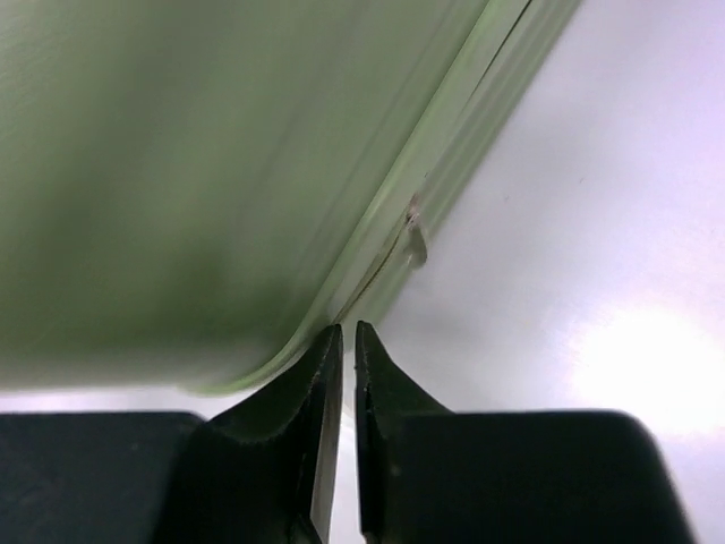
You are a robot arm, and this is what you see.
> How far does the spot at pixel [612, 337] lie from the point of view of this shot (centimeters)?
24 cm
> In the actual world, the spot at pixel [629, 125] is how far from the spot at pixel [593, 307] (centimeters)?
11 cm
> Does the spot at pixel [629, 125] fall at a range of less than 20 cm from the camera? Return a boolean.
False
